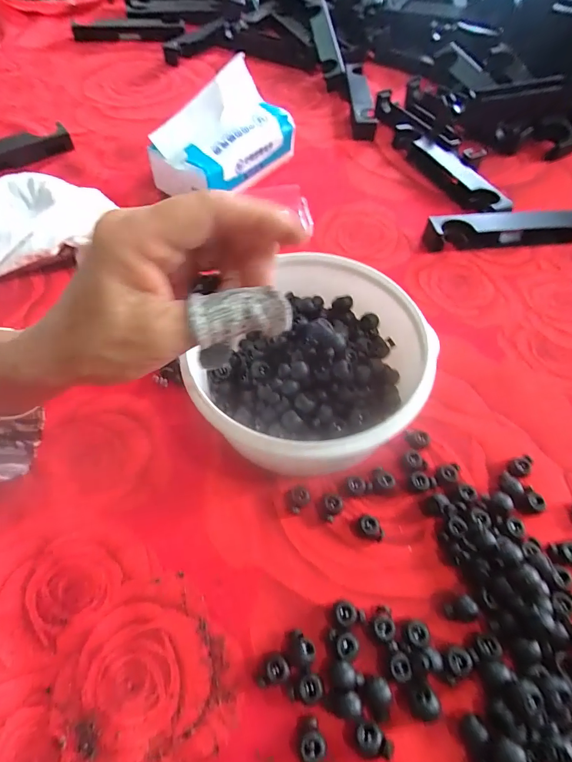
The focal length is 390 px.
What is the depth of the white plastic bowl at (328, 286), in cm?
28.6
